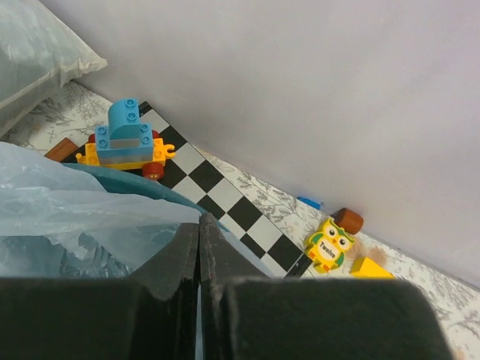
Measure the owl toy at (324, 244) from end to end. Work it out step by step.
Actual span ≈ 5.3 cm
Endpoints: (313, 233), (342, 262)
Apparent span = √((342 - 313)² + (262 - 233)²) = 41 px
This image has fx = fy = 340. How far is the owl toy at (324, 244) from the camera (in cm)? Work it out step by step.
Depth = focal length · actual span / apparent span = 340 · 5.3 / 41 = 44.0 cm
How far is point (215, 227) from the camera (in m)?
0.119
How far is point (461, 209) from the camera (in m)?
0.383
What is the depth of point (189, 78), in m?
0.396
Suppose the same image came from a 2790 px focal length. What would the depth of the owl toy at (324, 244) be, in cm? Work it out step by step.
Depth = focal length · actual span / apparent span = 2790 · 5.3 / 41 = 360.7 cm
